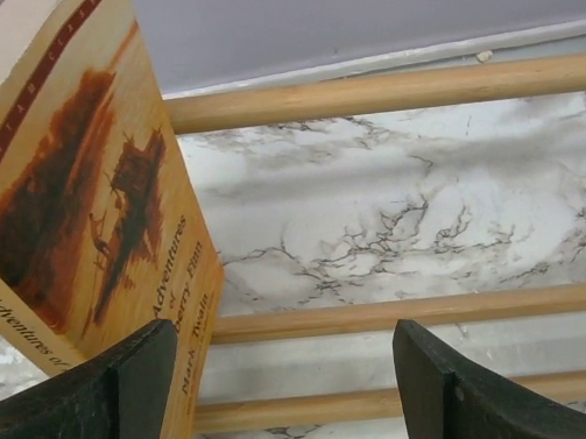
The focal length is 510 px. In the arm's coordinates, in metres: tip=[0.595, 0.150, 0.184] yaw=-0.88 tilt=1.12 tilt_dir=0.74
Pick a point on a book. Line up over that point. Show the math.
Book: pixel (18, 177)
Where the gripper would land: (315, 363)
Gap right in the image ≈ -0.055 m
Gap up in the image ≈ 0.030 m
Image right, in the arm's axes = (cos(yaw), sin(yaw)) = (cos(-0.88), sin(-0.88)) = (0.637, -0.771)
Image up, in the arm's axes = (-sin(yaw), cos(yaw)) = (0.771, 0.637)
Move = gap right × image right + gap up × image up = -0.055 × (0.637, -0.771) + 0.030 × (0.771, 0.637) = (-0.012, 0.062) m
Target = tip + move = (0.595, 0.150) + (-0.012, 0.062) = (0.583, 0.212) m
Length of the move = √((-0.012)² + 0.062²) = 0.063 m
Lined up before moving (within 0.02 m)? 0.063 ≥ 0.02, so no
